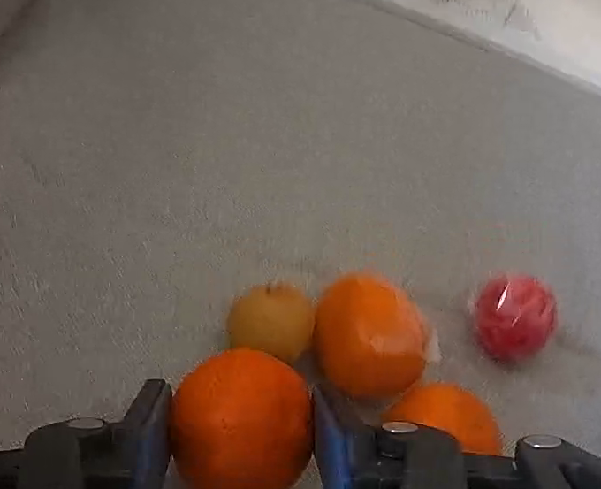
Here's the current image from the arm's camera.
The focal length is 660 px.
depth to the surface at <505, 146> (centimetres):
31.8
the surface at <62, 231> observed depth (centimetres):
19.5
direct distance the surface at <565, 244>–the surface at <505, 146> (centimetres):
6.0
